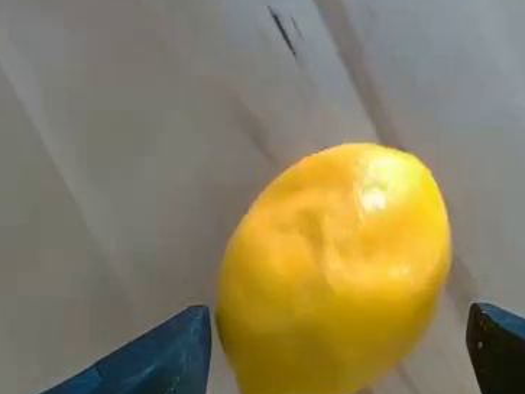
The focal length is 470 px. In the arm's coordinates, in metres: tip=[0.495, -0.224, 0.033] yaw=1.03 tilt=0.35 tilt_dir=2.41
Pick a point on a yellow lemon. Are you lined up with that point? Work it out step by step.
Yellow lemon: at (337, 265)
Spot straight below the gripper: (350, 324)
Offset right in the picture ≈ -0.005 m
Offset up in the picture ≈ 0.014 m
Picture right, in the arm's axes = (cos(yaw), sin(yaw)) = (cos(1.03), sin(1.03)) = (0.515, 0.857)
Picture up, in the arm's axes = (-sin(yaw), cos(yaw)) = (-0.857, 0.515)
Move = offset right × picture right + offset up × picture up = -0.005 × (0.515, 0.857) + 0.014 × (-0.857, 0.515) = (-0.015, 0.003) m
New position = tip + move = (0.495, -0.224) + (-0.015, 0.003) = (0.480, -0.221) m
Distance to move = √((-0.015)² + 0.003²) = 0.015 m
Lined up (within 0.02 m)? 0.015 < 0.02, so yes
